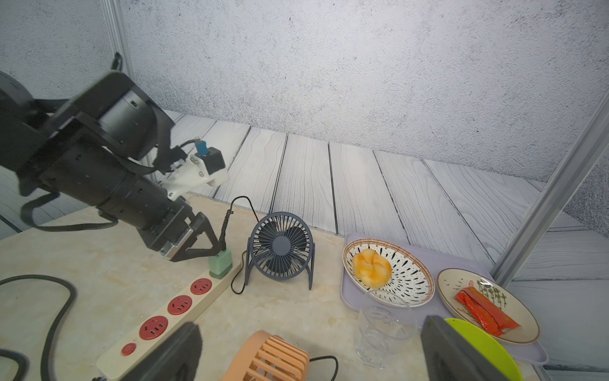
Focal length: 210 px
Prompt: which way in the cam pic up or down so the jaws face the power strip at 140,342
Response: Down

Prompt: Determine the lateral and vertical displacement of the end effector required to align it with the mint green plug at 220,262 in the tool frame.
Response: 0.152 meters left, 0.181 meters down

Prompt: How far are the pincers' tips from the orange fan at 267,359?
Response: Approximately 0.146 meters

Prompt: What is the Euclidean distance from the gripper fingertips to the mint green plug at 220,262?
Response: Approximately 0.340 meters

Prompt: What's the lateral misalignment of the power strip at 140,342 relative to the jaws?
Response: 0.246 meters left

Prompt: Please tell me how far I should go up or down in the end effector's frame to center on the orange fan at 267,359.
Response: 0.129 meters down

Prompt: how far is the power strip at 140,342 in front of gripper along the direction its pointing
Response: Approximately 0.136 meters

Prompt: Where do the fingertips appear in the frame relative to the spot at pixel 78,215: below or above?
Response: Below

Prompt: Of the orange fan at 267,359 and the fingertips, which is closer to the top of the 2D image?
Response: The fingertips

